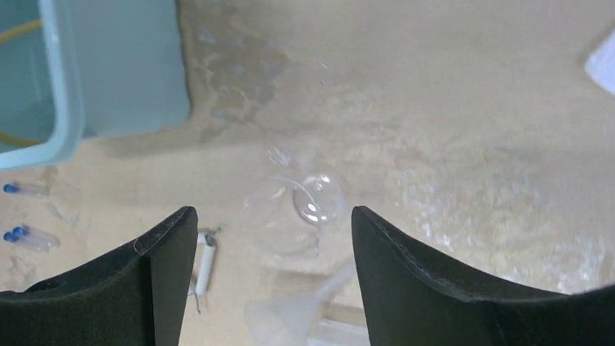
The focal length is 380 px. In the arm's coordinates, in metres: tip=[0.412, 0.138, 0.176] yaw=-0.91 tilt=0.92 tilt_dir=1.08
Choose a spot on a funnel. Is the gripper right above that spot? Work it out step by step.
Funnel: pixel (293, 316)
Spot straight below the gripper: (375, 178)
Offset right in the picture ≈ -0.072 m
Offset up in the picture ≈ -0.128 m
Picture right, in the arm's axes = (cos(yaw), sin(yaw)) = (cos(-0.91), sin(-0.91)) = (0.614, -0.790)
Picture up, in the arm's axes = (-sin(yaw), cos(yaw)) = (0.790, 0.614)
Move = offset right × picture right + offset up × picture up = -0.072 × (0.614, -0.790) + (-0.128) × (0.790, 0.614) = (-0.145, -0.022) m
Target = tip + move = (0.412, 0.138) + (-0.145, -0.022) = (0.267, 0.116) m
Distance to move = √((-0.145)² + (-0.022)²) = 0.147 m
Lined up (within 0.02 m)? 0.147 ≥ 0.02, so no
